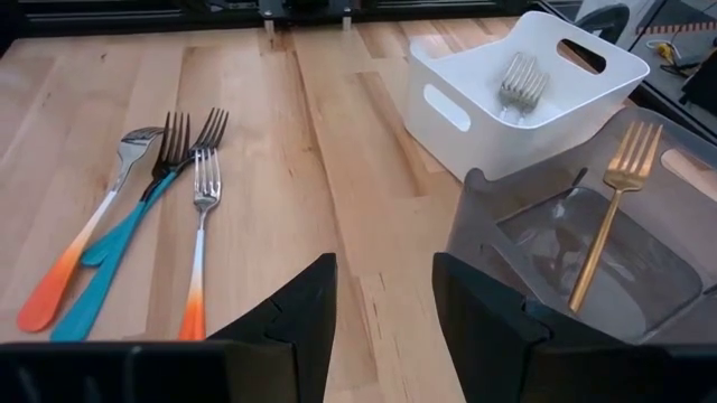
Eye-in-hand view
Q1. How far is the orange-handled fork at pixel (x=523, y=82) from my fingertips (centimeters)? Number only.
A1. 36.4

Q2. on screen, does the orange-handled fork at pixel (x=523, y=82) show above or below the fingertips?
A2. above

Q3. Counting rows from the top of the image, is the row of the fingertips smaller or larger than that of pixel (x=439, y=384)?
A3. smaller

